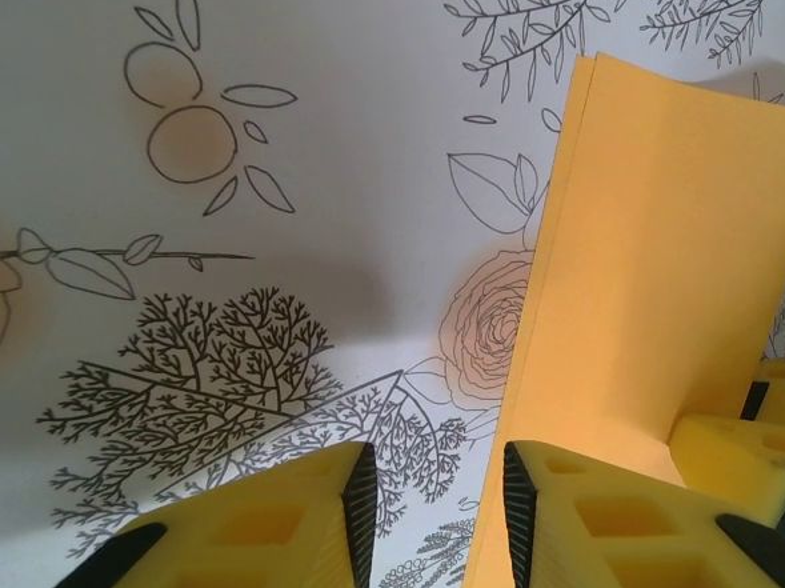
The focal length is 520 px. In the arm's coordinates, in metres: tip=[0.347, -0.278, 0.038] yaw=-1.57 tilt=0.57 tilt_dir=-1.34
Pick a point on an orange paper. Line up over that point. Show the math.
Orange paper: pixel (685, 186)
Going straight down, the gripper lands at: (385, 406)
Offset right in the picture ≈ 0.086 m
Offset up in the picture ≈ 0.039 m
Picture right, in the arm's axes = (cos(yaw), sin(yaw)) = (cos(-1.57), sin(-1.57)) = (0.001, -1.000)
Picture up, in the arm's axes = (-sin(yaw), cos(yaw)) = (1.000, 0.001)
Move = offset right × picture right + offset up × picture up = 0.086 × (0.001, -1.000) + 0.039 × (1.000, 0.001) = (0.039, -0.086) m
Target = tip + move = (0.347, -0.278) + (0.039, -0.086) = (0.386, -0.364) m
Distance to move = √(0.039² + (-0.086)²) = 0.094 m
Lined up already (within 0.02 m)? 0.094 ≥ 0.02, so no
